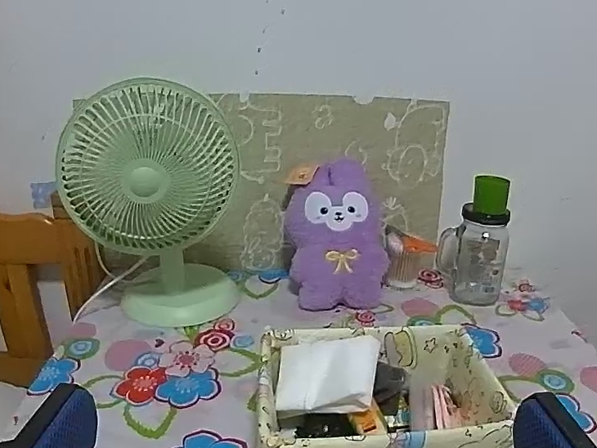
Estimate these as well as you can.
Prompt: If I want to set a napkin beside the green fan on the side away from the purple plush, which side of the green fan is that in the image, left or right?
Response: Left

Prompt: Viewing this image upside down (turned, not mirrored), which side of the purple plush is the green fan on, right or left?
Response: Right

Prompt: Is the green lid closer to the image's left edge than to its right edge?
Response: No

